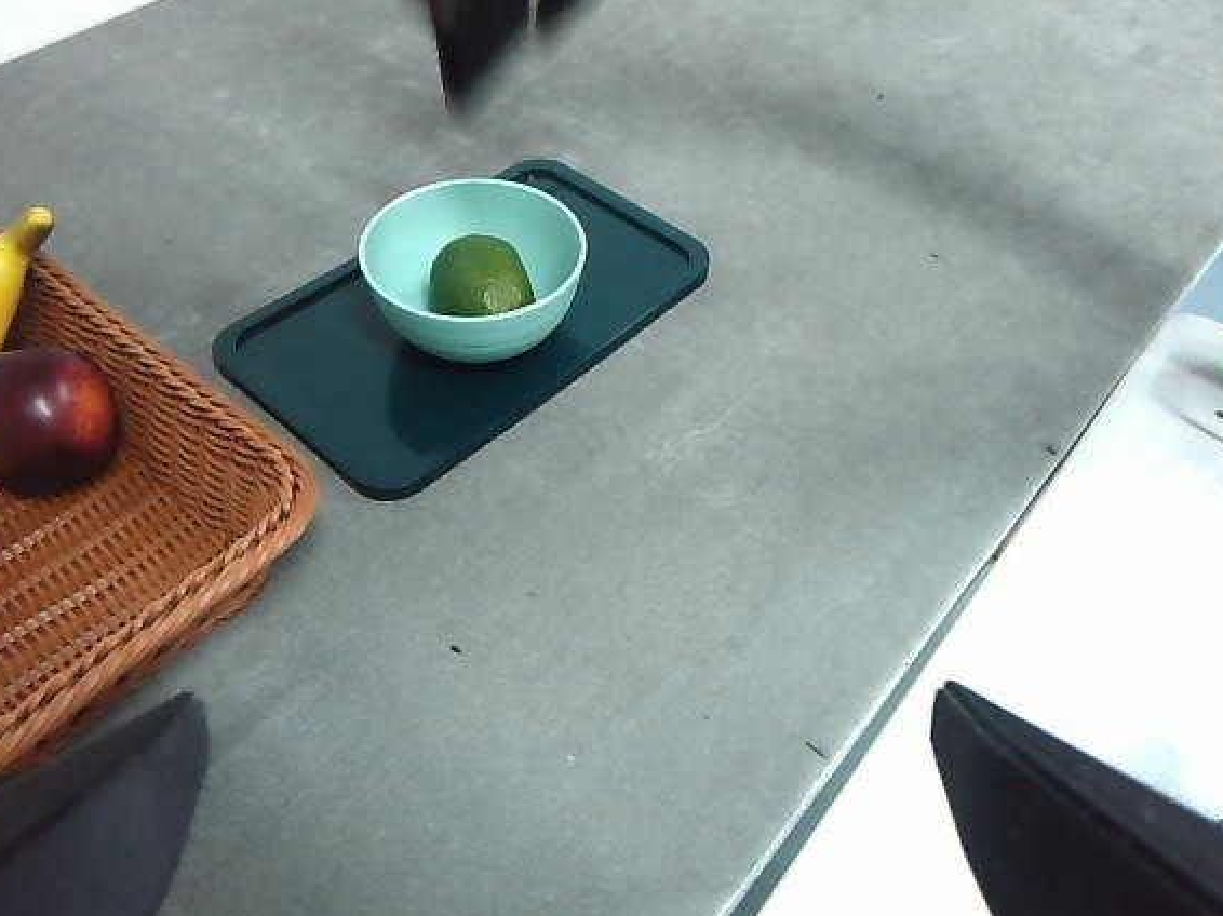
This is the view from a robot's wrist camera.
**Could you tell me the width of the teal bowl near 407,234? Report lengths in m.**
about 0.116 meters

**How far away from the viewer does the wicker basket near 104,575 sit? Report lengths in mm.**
about 446 millimeters

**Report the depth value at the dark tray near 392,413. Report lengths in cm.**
about 51.8 centimeters

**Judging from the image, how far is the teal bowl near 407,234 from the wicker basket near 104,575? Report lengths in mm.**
about 239 millimeters

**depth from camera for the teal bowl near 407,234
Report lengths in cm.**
about 54.7 centimeters

